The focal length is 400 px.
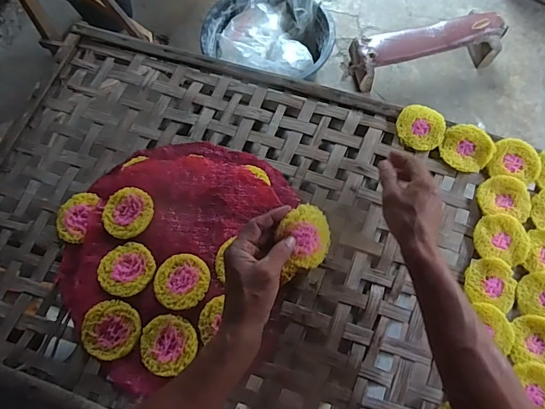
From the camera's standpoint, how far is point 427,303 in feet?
1.511

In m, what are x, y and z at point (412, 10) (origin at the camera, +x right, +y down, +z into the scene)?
(0.623, -0.861, 1.769)

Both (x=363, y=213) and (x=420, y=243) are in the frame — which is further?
(x=363, y=213)

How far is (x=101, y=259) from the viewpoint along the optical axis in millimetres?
584

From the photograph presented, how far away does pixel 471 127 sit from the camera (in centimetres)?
63.0

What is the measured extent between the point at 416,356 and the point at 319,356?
0.130 metres

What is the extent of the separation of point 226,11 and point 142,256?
1.335 meters

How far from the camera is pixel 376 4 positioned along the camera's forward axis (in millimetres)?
1798

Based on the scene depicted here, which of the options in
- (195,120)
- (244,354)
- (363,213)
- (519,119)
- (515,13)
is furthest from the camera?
(515,13)

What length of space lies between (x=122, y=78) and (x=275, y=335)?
50.4 cm

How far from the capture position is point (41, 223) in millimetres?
623

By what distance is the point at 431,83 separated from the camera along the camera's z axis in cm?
168.5

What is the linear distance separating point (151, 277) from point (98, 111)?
1.016 ft

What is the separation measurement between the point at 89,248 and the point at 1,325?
0.529 ft

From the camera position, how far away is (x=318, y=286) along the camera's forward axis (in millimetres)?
565

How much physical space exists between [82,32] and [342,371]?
712 millimetres

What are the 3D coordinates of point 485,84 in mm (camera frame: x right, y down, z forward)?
(891, -501, 1667)

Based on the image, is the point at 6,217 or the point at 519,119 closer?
the point at 6,217

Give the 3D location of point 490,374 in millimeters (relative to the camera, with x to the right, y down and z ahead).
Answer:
(217, 169, 399)

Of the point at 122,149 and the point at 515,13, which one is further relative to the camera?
the point at 515,13

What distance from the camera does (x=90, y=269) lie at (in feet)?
1.912

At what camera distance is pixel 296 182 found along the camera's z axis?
0.622 m

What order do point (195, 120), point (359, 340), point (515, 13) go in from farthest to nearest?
point (515, 13), point (195, 120), point (359, 340)
